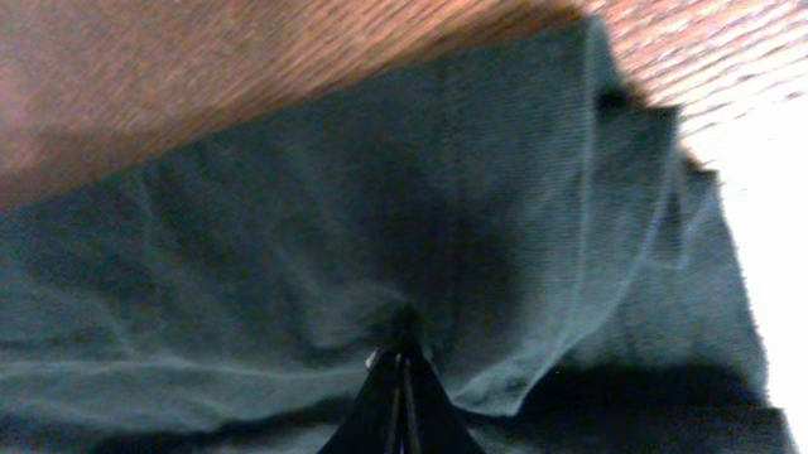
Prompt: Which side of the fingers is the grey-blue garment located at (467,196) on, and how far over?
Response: Right 0.6 inches

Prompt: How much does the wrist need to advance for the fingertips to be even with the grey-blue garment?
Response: 0.4 inches

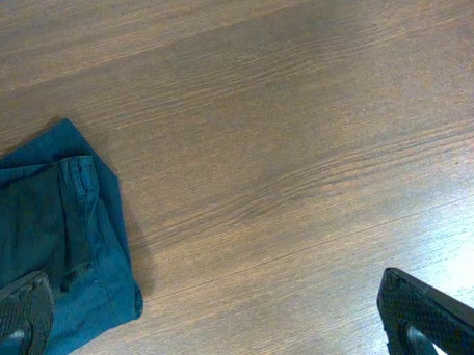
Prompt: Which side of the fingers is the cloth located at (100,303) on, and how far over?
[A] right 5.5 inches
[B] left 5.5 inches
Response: B

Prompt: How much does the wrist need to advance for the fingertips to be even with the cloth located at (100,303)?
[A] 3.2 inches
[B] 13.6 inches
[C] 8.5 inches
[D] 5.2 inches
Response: C

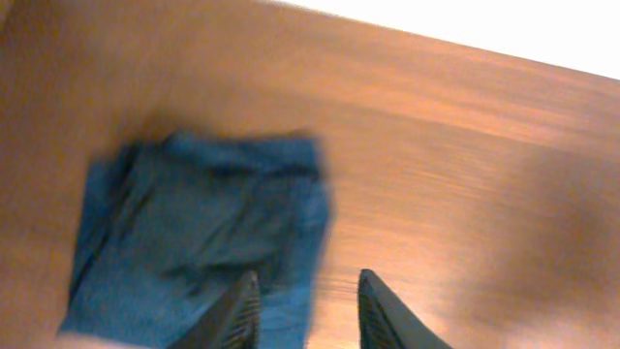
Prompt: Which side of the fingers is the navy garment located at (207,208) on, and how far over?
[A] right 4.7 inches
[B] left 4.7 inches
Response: B

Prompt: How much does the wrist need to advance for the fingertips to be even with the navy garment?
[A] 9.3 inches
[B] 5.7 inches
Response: A

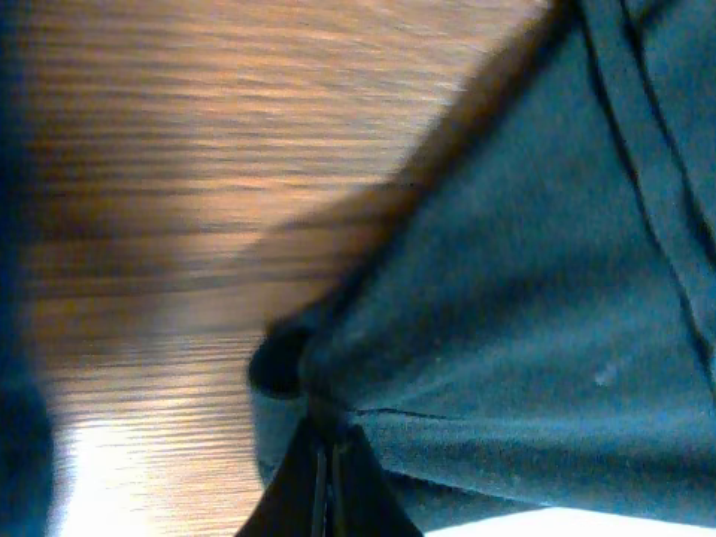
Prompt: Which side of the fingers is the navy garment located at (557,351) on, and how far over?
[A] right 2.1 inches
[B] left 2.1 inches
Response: A

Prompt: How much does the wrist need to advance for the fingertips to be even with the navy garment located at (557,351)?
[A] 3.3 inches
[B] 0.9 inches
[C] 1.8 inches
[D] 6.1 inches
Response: B

